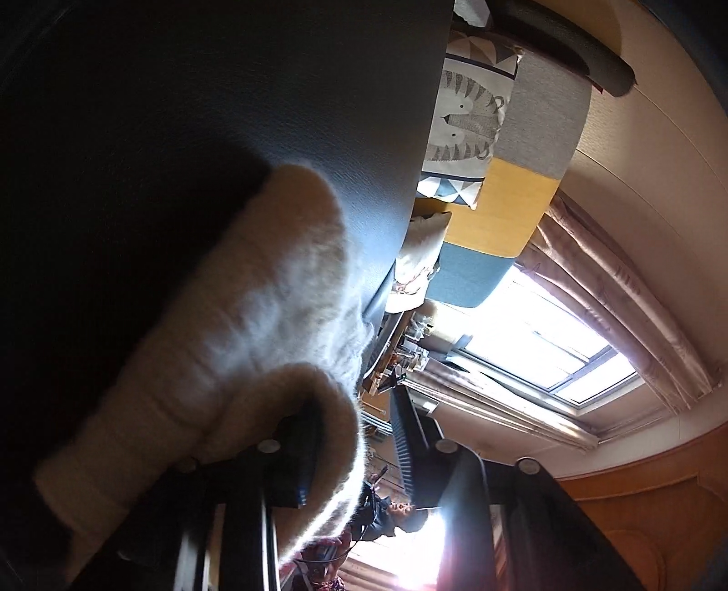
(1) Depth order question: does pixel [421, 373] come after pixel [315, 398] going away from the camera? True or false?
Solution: true
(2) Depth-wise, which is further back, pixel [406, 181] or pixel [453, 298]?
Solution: Pixel [453, 298] is deeper.
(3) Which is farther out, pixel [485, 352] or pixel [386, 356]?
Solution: Pixel [485, 352].
